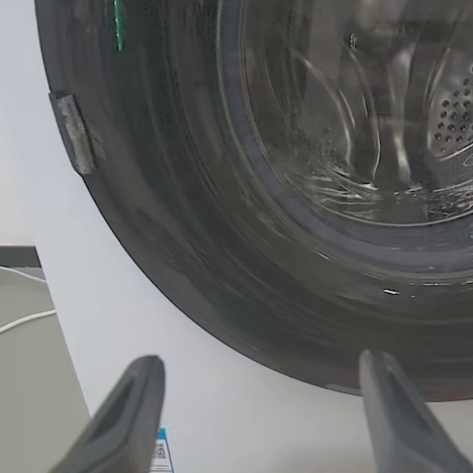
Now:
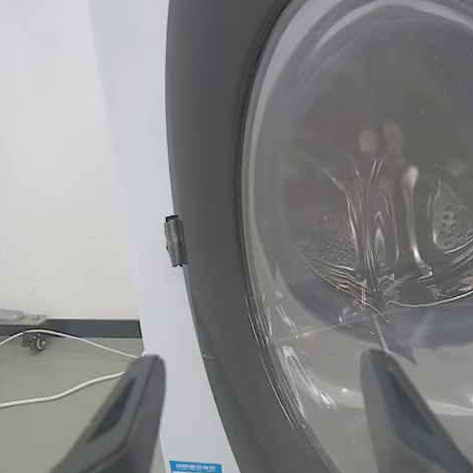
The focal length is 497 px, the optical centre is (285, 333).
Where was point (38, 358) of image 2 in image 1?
out of view
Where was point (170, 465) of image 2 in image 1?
hidden
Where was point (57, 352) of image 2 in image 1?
out of view
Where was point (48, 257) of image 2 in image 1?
out of view
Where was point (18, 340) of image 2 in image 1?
out of view
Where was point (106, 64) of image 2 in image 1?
out of view
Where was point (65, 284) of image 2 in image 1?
out of view
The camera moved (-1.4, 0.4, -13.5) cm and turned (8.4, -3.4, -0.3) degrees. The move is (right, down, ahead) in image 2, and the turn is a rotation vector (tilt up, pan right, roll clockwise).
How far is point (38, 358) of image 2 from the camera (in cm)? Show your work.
Same point in image 1: out of view, so can't triangulate
Depth by eye ≈ 118.0 cm
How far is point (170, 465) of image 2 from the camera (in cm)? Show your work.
Same point in image 1: hidden, so can't triangulate
Depth by eye ≈ 63.6 cm
